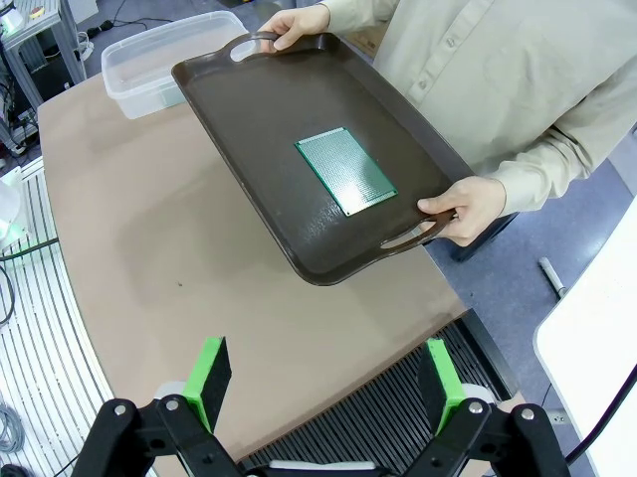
Tell me the distance from the camera to the black slotted rack at 378,421. Measure in millimeters. approx. 503 millimeters
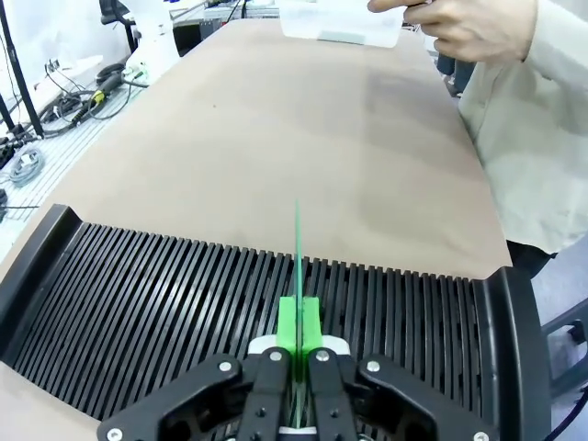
Tell me the distance from the camera to the spot at 215,54. Measure in millimeters. approx. 692 millimeters
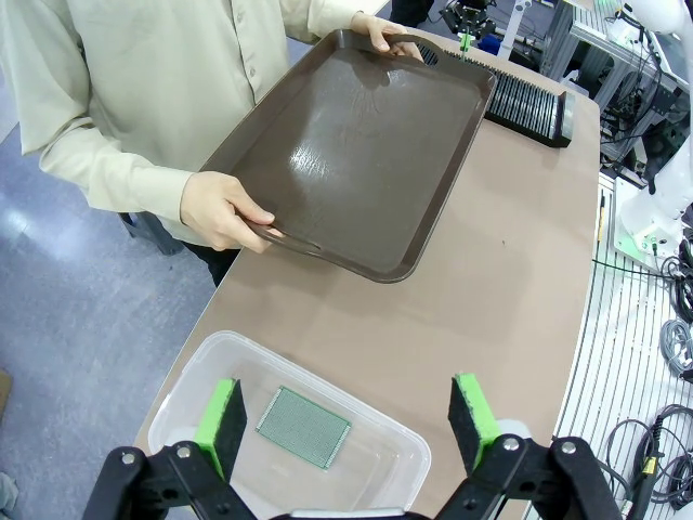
Tell me the distance from the camera to the spot at 326,56. Measure in millimeters. approx. 585 millimeters
